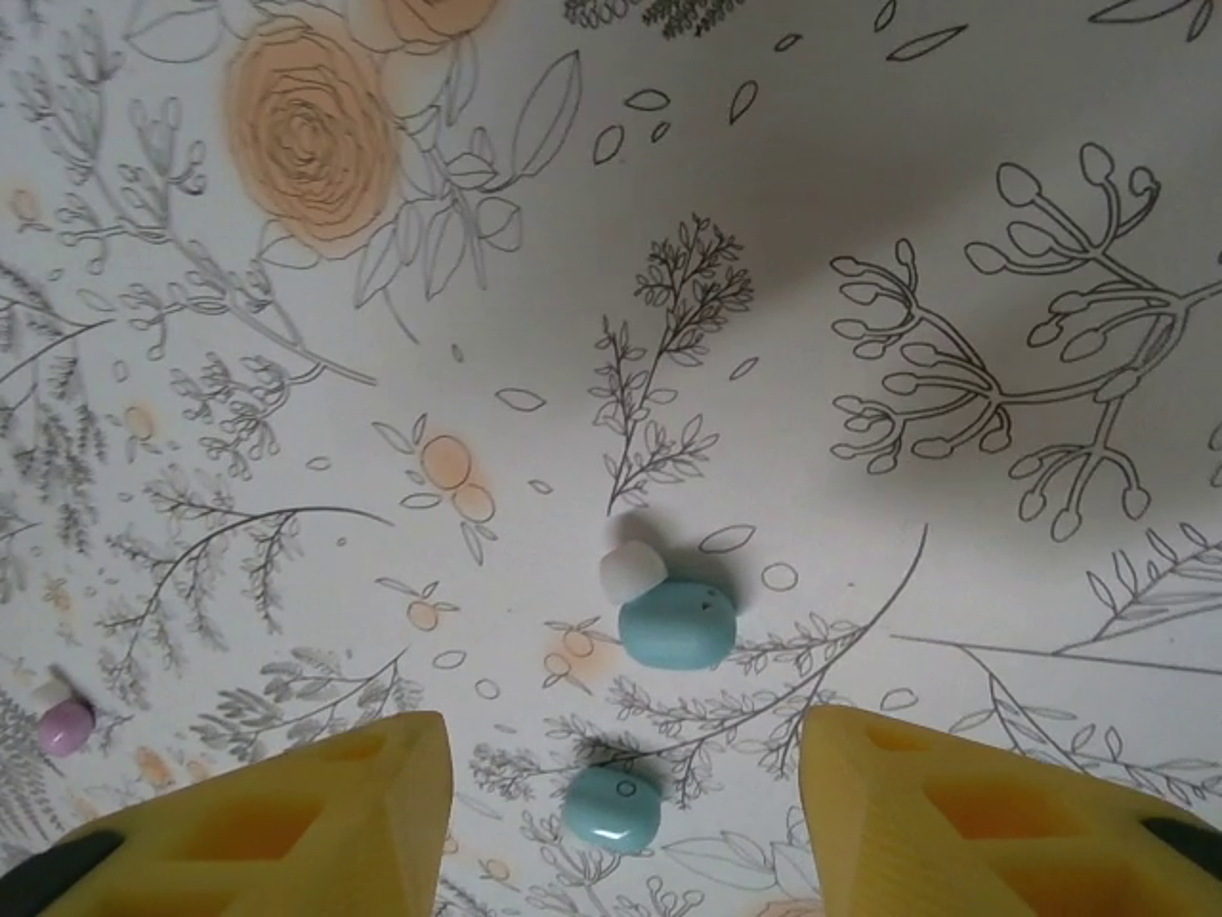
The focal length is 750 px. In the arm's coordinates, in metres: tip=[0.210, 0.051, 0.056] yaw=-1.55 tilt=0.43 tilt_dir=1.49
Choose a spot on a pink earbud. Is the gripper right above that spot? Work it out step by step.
Pink earbud: at (65, 723)
Where the gripper would land: (732, 561)
Offset right in the image: about -0.227 m
Offset up in the image: about -0.109 m
Image right, in the arm's axes = (cos(yaw), sin(yaw)) = (cos(-1.55), sin(-1.55)) = (0.021, -1.000)
Image up, in the arm's axes = (-sin(yaw), cos(yaw)) = (1.000, 0.021)
Move = offset right * image right + offset up * image up = -0.227 * (0.021, -1.000) + (-0.109) * (1.000, 0.021) = (-0.114, 0.225) m
Target = tip + move = (0.210, 0.051) + (-0.114, 0.225) = (0.096, 0.276) m
Length of the move = sqrt((-0.114)^2 + 0.225^2) = 0.252 m
Lined up (within 0.02 m)? 0.252 >= 0.02, so no
